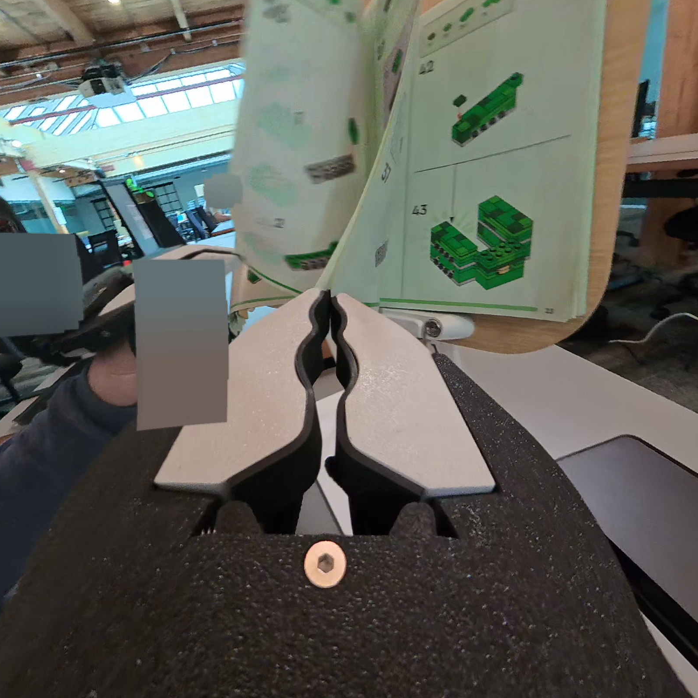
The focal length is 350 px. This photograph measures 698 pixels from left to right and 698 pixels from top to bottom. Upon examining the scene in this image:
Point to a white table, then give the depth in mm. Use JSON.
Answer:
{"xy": [545, 392], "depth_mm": 397}

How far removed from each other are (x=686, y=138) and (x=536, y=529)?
241.6 centimetres

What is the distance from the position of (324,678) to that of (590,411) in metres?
0.398

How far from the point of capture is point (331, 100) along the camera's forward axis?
0.155 metres

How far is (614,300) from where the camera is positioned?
2.009 m

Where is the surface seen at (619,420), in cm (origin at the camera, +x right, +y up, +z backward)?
(24.7, -6.3, -34.5)

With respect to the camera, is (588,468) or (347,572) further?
(588,468)

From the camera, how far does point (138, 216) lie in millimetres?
1261

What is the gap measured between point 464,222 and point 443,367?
0.461 ft

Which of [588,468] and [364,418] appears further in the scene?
[588,468]

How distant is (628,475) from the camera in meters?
0.298

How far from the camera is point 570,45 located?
15.4cm

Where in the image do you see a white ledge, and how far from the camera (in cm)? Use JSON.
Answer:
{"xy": [431, 326], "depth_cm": 21.8}

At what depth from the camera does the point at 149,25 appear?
436.2 cm

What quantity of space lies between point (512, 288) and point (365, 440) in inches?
6.05

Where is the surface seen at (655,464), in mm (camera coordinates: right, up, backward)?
(241, -88, -301)

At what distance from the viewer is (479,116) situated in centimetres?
18.5

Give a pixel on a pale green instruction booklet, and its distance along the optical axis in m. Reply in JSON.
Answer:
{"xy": [499, 175], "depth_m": 0.184}

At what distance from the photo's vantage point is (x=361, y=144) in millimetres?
161

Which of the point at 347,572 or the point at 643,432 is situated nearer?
the point at 347,572

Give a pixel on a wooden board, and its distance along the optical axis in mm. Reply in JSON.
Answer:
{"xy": [617, 84], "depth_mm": 148}
